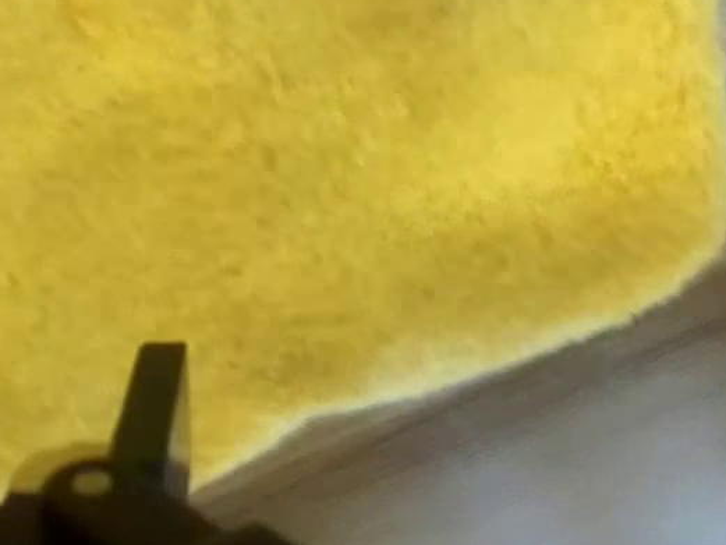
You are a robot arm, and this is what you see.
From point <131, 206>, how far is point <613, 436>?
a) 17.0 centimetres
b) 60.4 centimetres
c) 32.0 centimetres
a) 17.0 centimetres
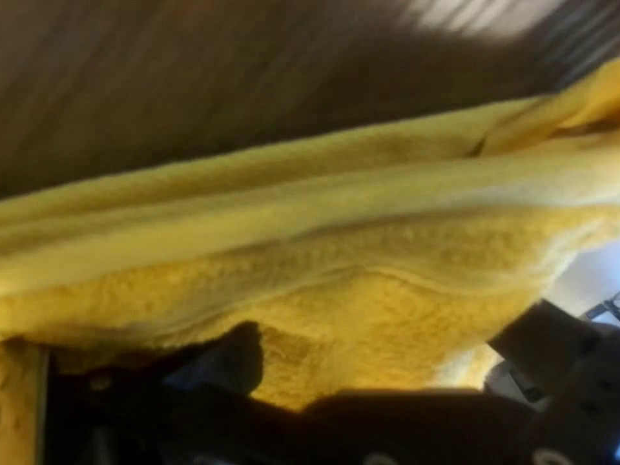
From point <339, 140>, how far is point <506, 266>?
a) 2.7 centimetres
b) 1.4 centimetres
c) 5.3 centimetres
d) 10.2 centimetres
c) 5.3 centimetres
